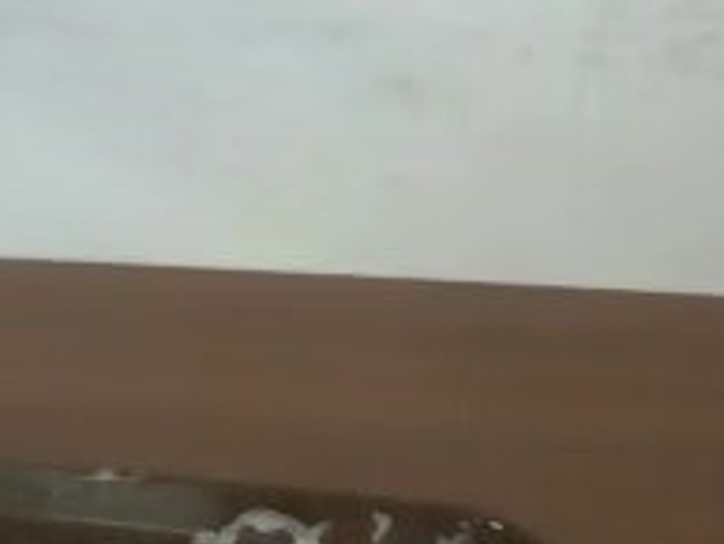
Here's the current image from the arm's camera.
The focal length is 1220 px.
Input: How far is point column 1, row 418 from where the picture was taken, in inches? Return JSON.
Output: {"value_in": 19.7}
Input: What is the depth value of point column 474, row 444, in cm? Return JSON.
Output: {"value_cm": 48.0}
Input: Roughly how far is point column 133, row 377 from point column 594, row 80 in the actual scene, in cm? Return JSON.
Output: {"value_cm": 25.5}
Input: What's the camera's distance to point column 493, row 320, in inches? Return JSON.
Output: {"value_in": 23.3}
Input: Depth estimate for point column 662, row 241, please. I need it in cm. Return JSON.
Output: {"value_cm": 61.0}
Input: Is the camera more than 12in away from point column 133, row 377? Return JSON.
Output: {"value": true}
